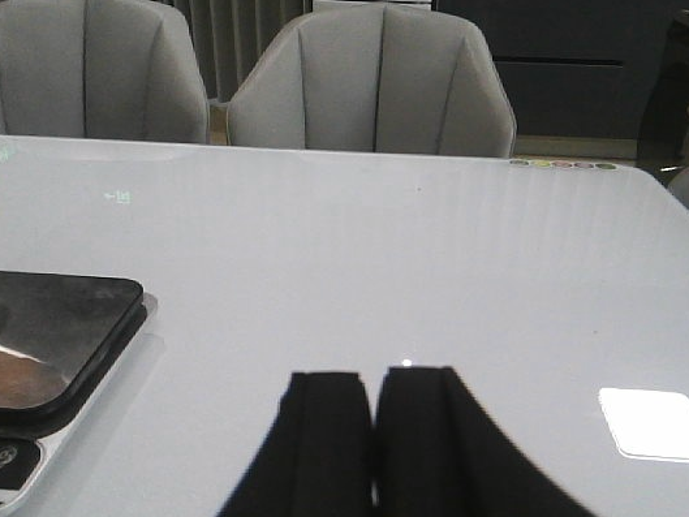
sideways move needed to align with the scale at 24,350 in mm?
199 left
What advance is still needed to bring the fingertips level with the scale at 24,350 in mm? Number only.
231
